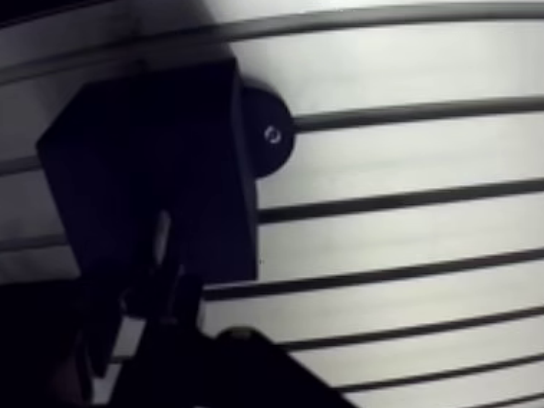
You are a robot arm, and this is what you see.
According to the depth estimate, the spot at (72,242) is 21.2 centimetres from the camera.
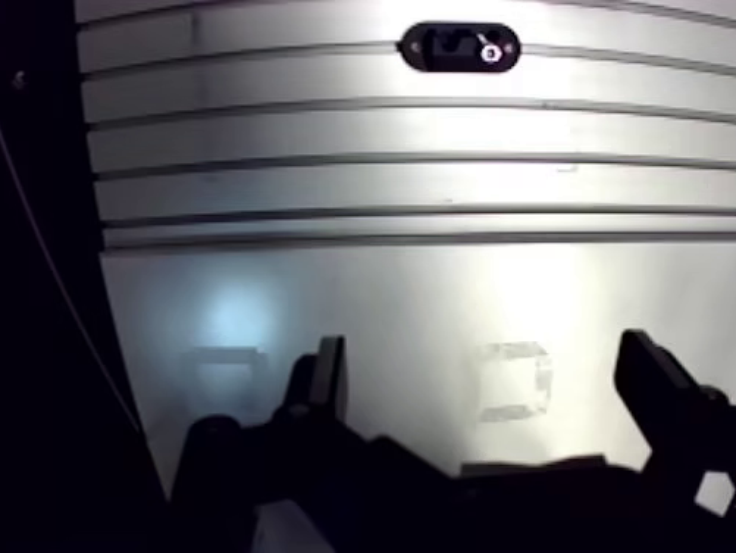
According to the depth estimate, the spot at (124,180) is 50.8 centimetres from the camera.
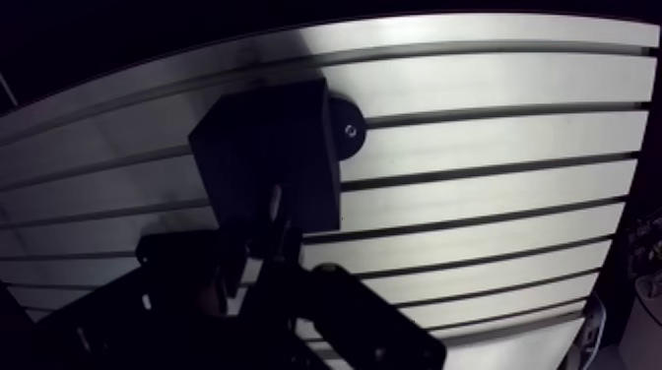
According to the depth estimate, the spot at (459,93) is 24.6 centimetres from the camera.
